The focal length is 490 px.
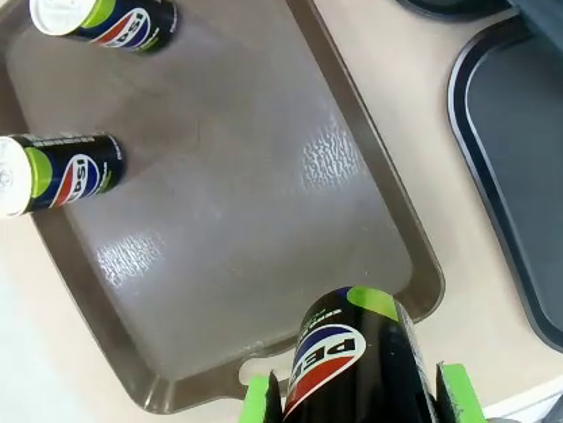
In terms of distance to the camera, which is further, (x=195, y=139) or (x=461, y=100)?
(x=195, y=139)

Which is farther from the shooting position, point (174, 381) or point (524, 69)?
point (174, 381)

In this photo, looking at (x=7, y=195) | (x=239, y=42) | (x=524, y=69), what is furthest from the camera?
(x=239, y=42)

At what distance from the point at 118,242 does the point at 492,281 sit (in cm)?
30.5

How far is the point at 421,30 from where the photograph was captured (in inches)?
12.71

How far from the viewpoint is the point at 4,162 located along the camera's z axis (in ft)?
0.909

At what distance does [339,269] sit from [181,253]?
128mm

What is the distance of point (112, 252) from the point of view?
1.329 ft

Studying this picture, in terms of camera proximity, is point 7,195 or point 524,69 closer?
point 7,195

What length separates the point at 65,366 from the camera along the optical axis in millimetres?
450

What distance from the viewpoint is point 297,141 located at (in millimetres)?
353

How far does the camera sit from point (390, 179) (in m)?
0.344

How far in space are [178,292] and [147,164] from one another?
0.353ft

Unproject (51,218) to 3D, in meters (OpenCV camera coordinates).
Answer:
(-0.202, 0.003, 0.400)

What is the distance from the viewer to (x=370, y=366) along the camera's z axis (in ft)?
0.428

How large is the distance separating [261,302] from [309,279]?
1.76 inches

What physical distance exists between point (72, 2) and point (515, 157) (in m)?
0.309

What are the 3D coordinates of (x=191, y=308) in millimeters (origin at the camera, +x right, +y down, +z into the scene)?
(-76, 80, 399)

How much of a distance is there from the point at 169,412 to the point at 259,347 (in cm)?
11.1

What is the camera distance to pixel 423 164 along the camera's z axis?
1.117 feet

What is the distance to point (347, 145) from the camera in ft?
1.135

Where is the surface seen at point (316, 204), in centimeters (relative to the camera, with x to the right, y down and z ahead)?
(2.6, -0.5, 35.9)

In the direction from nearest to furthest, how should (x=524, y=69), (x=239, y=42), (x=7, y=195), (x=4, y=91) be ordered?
(x=7, y=195) → (x=524, y=69) → (x=239, y=42) → (x=4, y=91)
